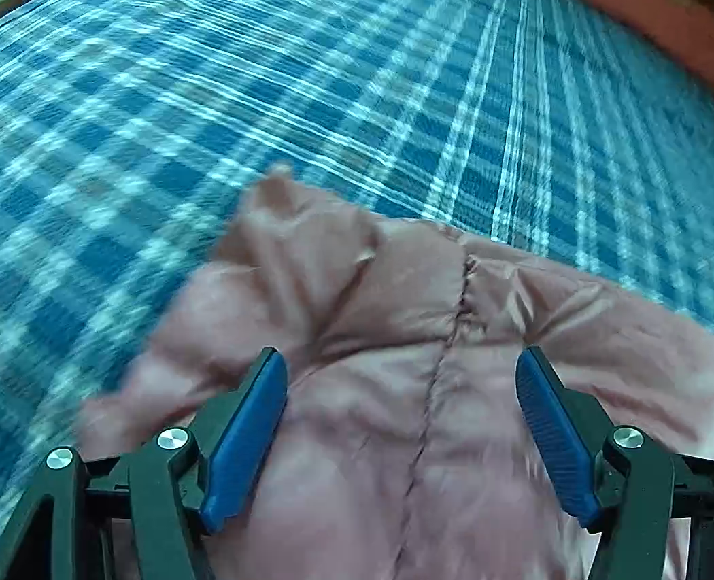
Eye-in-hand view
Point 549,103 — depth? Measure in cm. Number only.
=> 31.3
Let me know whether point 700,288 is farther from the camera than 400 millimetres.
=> no
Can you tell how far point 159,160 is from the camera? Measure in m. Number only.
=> 0.176
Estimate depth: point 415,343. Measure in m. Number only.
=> 0.135
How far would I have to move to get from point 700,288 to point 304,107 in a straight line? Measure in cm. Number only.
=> 32.4
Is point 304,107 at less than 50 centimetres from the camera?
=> yes
